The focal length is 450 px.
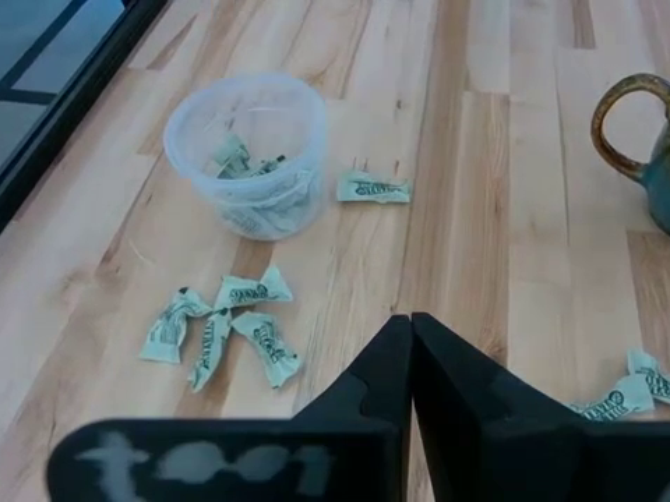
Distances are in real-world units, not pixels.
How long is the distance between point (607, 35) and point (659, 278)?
29.1cm

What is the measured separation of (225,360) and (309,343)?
0.056 meters

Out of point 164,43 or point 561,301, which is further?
point 164,43

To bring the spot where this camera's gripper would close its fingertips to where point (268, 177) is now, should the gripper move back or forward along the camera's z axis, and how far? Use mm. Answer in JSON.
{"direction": "forward", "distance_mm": 177}

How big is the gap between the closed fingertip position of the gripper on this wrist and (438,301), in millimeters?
208

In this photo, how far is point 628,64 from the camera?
419 millimetres

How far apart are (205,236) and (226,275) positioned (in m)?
0.043

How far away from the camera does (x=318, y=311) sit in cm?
31.4

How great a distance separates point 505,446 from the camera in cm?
5.1

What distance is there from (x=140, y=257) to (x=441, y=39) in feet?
1.184

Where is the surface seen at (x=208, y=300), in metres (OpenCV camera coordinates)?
(-0.088, 0.035, 0.328)

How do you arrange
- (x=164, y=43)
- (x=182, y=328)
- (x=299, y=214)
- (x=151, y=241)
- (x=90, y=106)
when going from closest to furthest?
(x=182, y=328)
(x=299, y=214)
(x=151, y=241)
(x=90, y=106)
(x=164, y=43)

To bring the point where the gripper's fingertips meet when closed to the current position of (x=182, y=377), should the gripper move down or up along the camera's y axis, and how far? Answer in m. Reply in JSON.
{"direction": "down", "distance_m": 0.062}

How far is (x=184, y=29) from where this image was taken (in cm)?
51.8

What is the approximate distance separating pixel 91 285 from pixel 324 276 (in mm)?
172

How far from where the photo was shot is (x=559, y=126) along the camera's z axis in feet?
1.262

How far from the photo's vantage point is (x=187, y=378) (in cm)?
29.9

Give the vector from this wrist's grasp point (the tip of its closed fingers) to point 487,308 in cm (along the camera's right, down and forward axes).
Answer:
(8.5, 1.9, 19.4)

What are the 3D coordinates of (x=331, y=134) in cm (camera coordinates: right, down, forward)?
(-0.2, -10.3, 40.5)

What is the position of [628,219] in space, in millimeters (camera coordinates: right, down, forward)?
(225, -24, 327)

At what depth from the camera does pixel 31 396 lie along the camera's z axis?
0.305m

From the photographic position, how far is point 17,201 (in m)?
0.393

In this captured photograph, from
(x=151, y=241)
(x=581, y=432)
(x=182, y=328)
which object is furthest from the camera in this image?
(x=151, y=241)

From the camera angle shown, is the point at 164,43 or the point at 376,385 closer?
the point at 376,385

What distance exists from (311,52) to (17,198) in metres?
0.300

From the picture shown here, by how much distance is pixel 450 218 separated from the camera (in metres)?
0.344

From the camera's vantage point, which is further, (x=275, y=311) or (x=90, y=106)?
(x=90, y=106)
